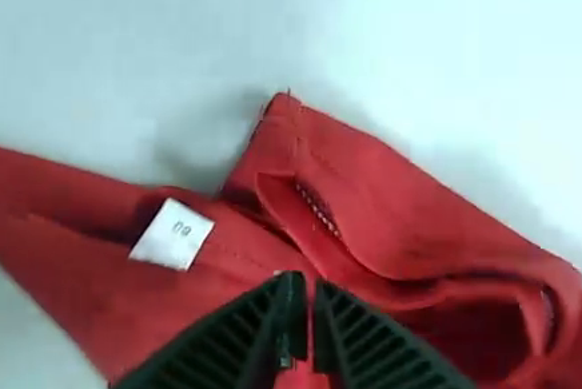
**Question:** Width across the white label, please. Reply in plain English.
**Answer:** About 0.015 metres across.

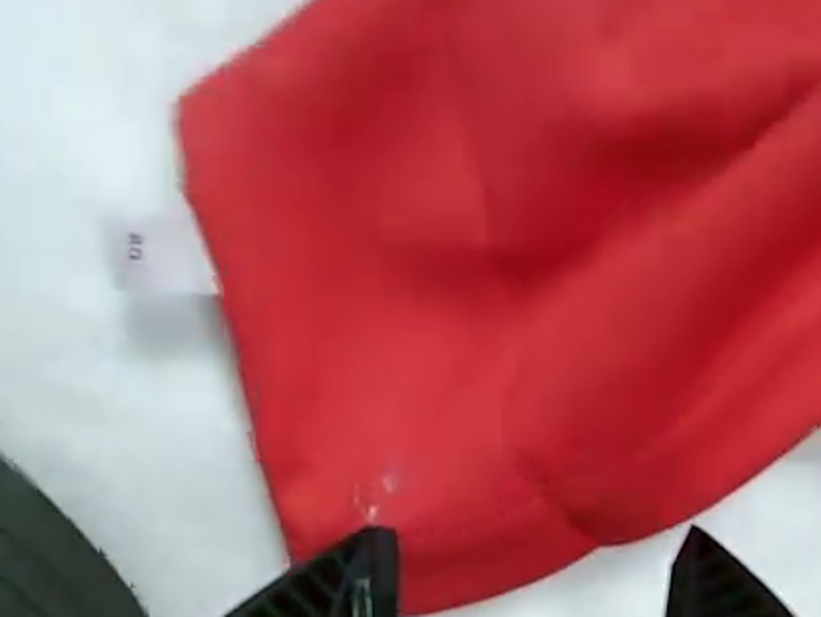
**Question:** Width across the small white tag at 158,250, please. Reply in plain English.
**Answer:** About 0.016 metres across.

